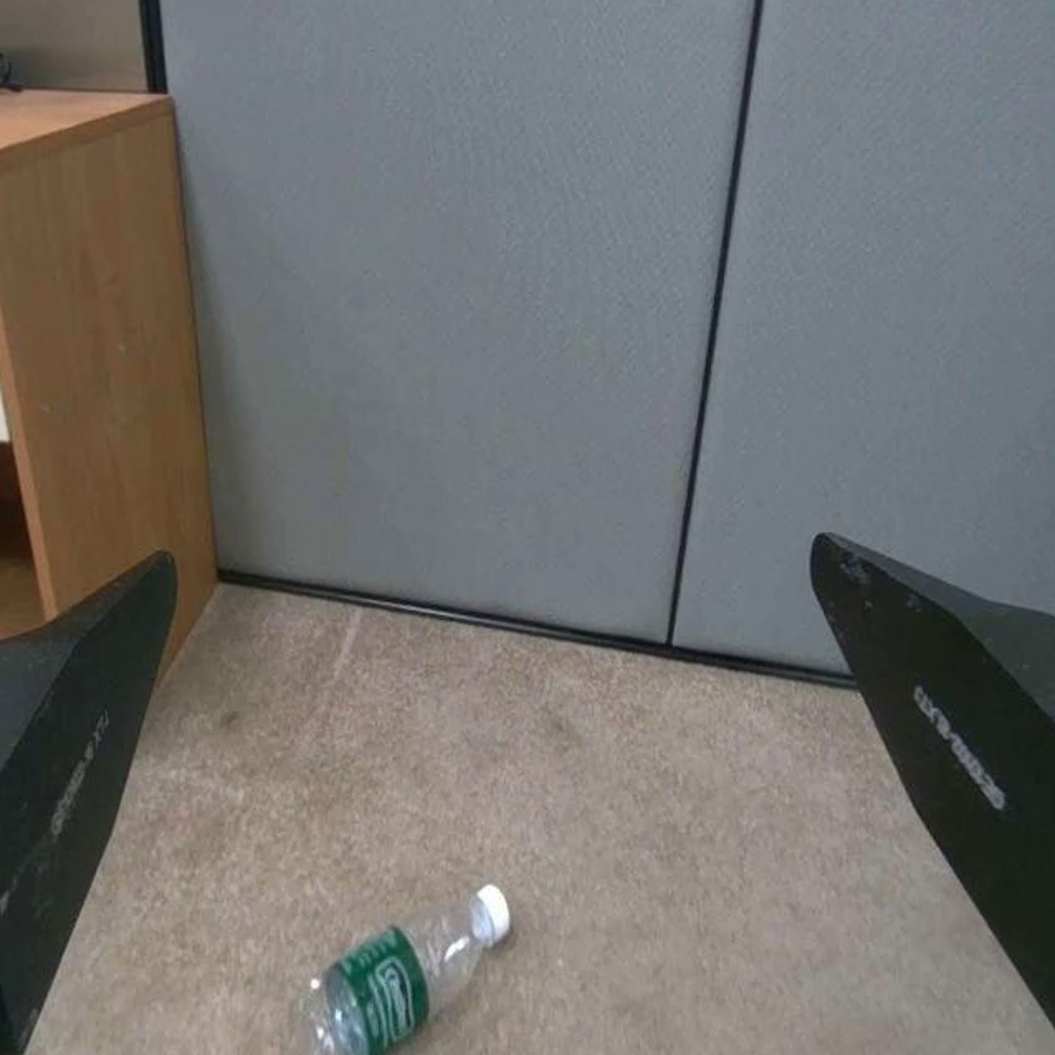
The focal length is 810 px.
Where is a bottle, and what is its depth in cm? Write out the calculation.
Pixel: (400, 983)
Endpoints: (312, 1045), (505, 900)
Apparent size = √((505 - 312)² + (1045 - 900)²) = 241 px
Physical size ≈ 17.5 cm
Depth = focal length · physical size / apparent size = 810 · 17.5 / 241 = 58.8 cm
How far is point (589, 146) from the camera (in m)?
0.733
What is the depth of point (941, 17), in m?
0.642
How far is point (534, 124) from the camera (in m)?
0.735
